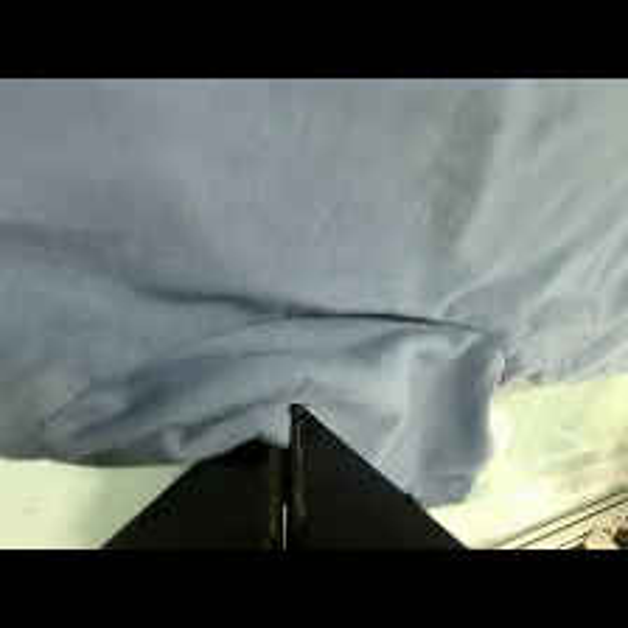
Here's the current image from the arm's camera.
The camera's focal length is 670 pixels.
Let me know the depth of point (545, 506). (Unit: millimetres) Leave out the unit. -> 436
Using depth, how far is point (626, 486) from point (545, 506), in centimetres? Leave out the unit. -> 15.3
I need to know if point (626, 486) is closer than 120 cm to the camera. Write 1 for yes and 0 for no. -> 1
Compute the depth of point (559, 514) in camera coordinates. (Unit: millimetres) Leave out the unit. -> 471
